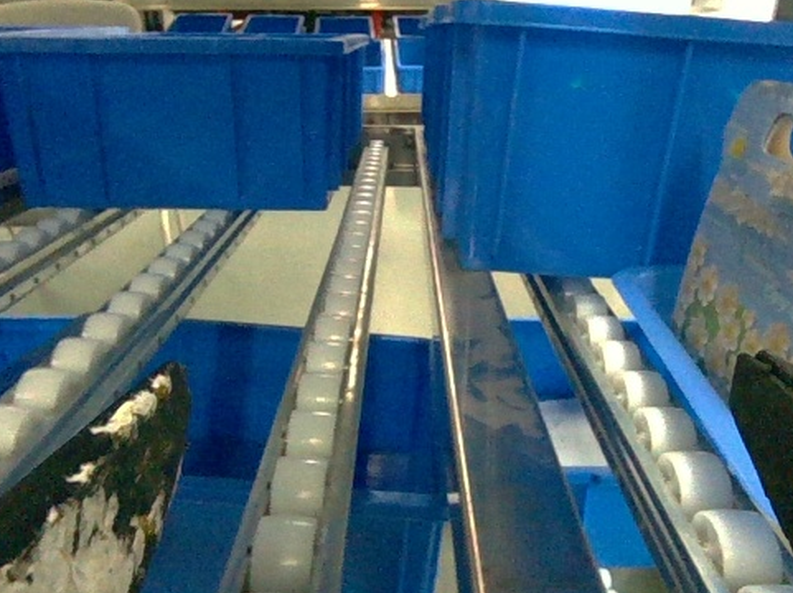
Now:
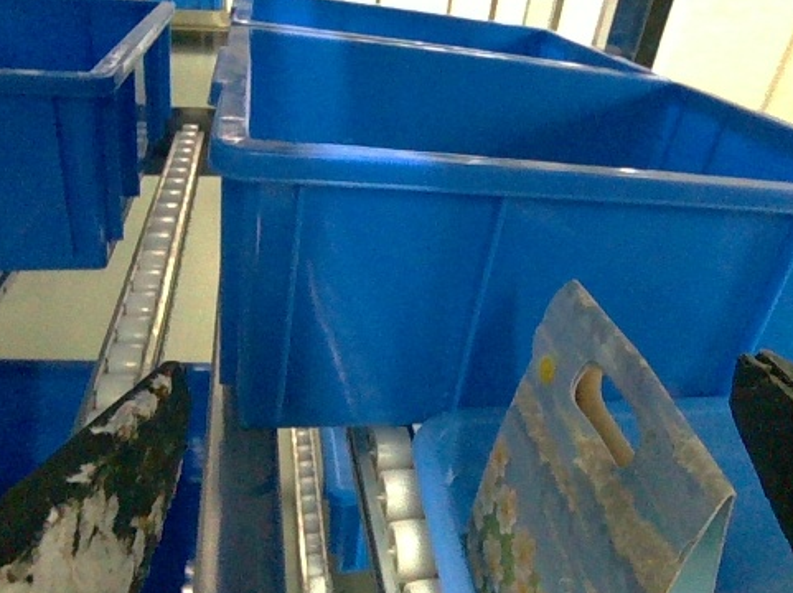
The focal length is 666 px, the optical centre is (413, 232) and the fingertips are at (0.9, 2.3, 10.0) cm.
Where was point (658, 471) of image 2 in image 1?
out of view
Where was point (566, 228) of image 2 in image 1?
[744, 77]
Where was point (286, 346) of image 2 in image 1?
[503, 187]
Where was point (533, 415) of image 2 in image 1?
[728, 196]
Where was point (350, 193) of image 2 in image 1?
[559, 37]
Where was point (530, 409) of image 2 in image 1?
[724, 193]
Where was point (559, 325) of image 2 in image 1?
[747, 109]
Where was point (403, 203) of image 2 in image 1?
[603, 49]
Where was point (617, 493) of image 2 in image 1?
out of view
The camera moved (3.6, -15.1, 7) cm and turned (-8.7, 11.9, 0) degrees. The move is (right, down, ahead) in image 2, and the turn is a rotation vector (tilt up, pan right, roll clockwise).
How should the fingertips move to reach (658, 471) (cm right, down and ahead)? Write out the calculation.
In image 1: out of view, so can't triangulate
Estimated depth: about 20.5 cm
Right of the camera: about 7.6 cm
Down from the camera: about 7.5 cm
Offset = (right, down, depth) - fingertips = (7.6, 7.5, 20.5) - (0.9, 2.3, 10.0) = (6.7, 5.2, 10.5) cm
Would closing now pinch that exact spot? no
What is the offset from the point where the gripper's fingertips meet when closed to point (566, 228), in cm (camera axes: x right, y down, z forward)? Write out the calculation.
In image 1: (744, 77)
Lens distortion: small
Without the rotation = (744, 77) rotated by (8.7, -11.9, 0) degrees = (596, -18)
Shift in y = -18 - 228 = -246 px
Pixels from centre = -18 - 232 = -250 px
Depth = (focal length * move down - pixels from centre * move ahead) / shift = (666 * (-15.1) - (-250) * 7) / (-246) = (-10056.6 - (-1750)) / (-246) = -8306.6 / (-246) = 33.8 cm
Right of the camera = (x - centre x) * depth / focal length = (566 - 413) * 33.8 / 666 = 7.8 cm
Down from the camera = (y - centre y) * depth / focal length = (228 - 232) * 33.8 / 666 = -0.2 cm
Offset = (right, down, depth) - fingertips = (7.8, -0.2, 33.8) - (0.9, 2.3, 10.0) = (6.9, -2.5, 23.8) cm
Would closing now pinch that exact spot? no
